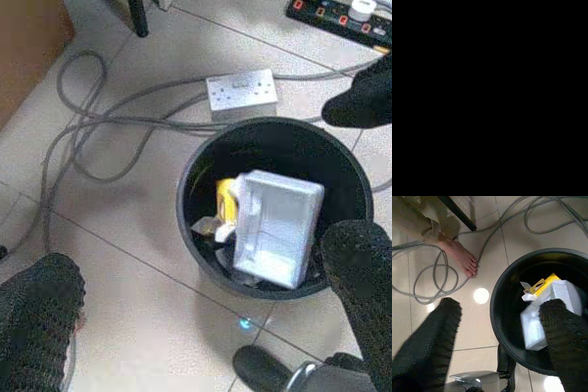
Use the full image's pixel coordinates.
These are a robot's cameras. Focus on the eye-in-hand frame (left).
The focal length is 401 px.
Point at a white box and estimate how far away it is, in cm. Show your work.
Position in the image: (275, 230)
Endpoints: (238, 221), (314, 238)
Size in the image = sqrt((314 - 238)^2 + (238 - 221)^2) = 78 px
True size ≈ 10.4 cm
Depth = focal length * true size / size in the image = 401 * 10.4 / 78 = 53.5 cm
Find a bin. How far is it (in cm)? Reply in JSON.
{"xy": [199, 171], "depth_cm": 55.7}
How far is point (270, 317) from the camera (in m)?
0.695
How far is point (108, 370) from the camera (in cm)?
69.6
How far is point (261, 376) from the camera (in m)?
0.638
